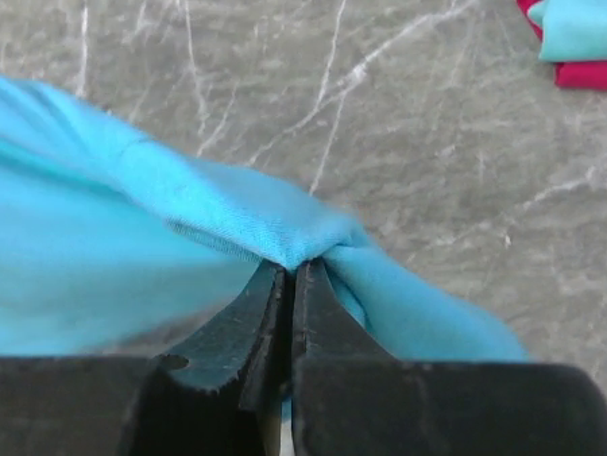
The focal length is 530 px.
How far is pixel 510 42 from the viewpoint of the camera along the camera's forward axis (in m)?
0.430

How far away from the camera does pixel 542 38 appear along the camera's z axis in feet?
1.389

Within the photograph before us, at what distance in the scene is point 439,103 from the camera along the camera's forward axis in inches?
16.88

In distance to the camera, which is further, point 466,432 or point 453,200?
point 453,200

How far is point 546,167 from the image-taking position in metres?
0.400

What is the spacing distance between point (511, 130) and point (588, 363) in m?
0.180

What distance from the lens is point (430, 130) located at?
0.424 metres

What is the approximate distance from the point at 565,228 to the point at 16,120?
0.360m

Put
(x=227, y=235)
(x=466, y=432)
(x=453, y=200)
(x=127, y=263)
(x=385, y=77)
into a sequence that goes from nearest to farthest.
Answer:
(x=466, y=432)
(x=227, y=235)
(x=127, y=263)
(x=453, y=200)
(x=385, y=77)

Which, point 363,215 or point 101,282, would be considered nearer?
point 101,282

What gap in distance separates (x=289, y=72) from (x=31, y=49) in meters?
0.270

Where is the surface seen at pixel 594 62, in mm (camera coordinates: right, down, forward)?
(219, -125, 387)

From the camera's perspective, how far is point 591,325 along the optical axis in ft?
1.206

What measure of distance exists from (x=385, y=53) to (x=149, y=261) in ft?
1.084

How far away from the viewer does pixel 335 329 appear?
9.1 centimetres

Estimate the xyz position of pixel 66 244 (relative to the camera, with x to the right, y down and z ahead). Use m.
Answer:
(-0.087, 0.006, 0.197)

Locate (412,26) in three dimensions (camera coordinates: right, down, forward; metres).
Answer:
(0.095, -0.176, 0.451)

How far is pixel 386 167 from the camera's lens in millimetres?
423

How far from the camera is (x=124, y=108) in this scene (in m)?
0.485

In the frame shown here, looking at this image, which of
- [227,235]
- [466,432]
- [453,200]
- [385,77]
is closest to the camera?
[466,432]

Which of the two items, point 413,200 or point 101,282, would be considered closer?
point 101,282

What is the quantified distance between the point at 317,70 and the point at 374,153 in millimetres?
93

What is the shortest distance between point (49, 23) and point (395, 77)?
0.356 metres
